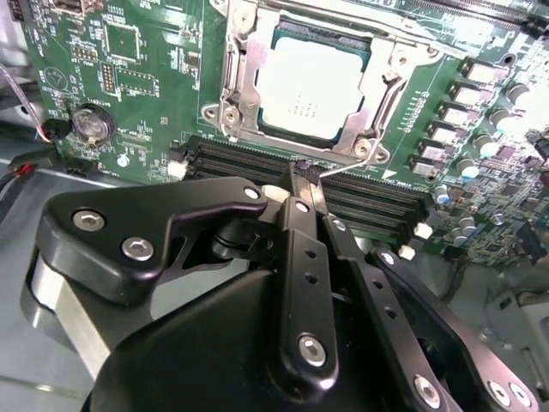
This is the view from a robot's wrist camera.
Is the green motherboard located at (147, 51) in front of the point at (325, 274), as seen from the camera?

No.

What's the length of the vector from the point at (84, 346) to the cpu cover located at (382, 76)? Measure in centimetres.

15 cm.

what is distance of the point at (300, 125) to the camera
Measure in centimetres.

17 cm.

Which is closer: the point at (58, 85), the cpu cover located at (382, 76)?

The cpu cover located at (382, 76).

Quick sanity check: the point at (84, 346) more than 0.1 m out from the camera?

No.

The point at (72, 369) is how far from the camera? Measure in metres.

0.14 m.

